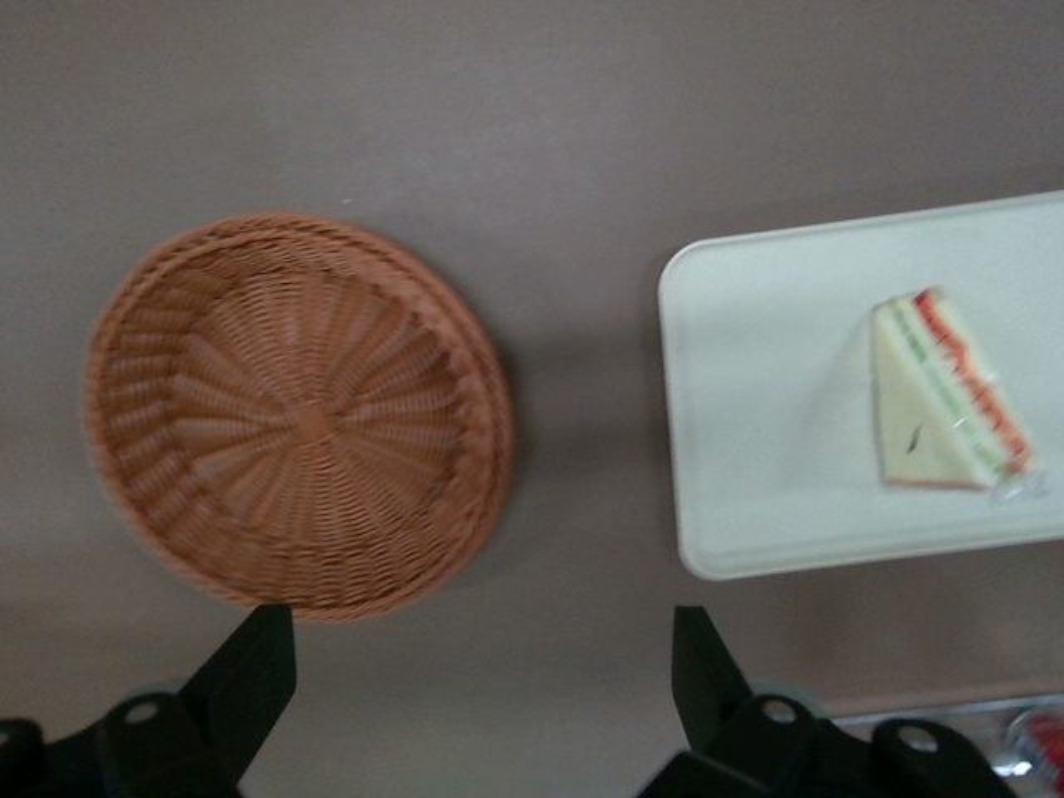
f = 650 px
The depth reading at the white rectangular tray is 0.500m.
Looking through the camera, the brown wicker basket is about 0.476m away.
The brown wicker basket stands 0.059m high.
